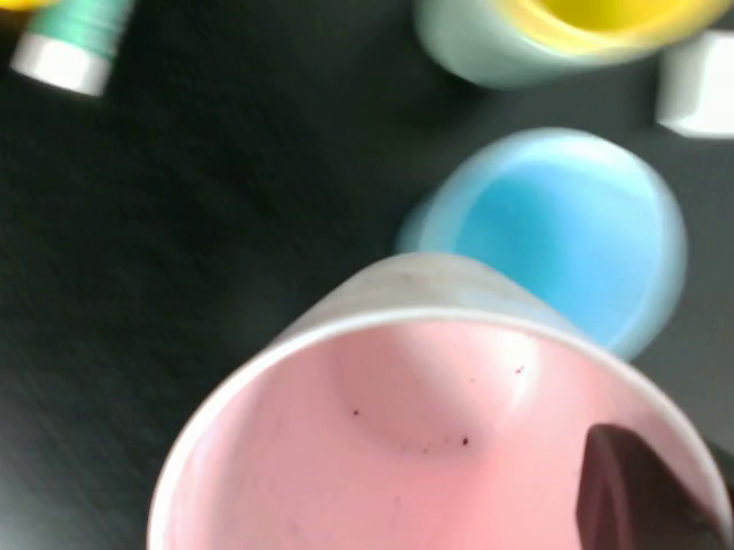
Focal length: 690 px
I wonder if pixel 717,225 is further away from the camera than pixel 236,93.
Yes.
How far apart, point to point, are pixel 182,93 and pixel 236,93 in metres? Just the number.
0.020
What's the camera depth reading for pixel 317,93 in metres? Just the number.
0.272
Could you check if pixel 182,93 is closer to the camera than 0.14 m?
No.
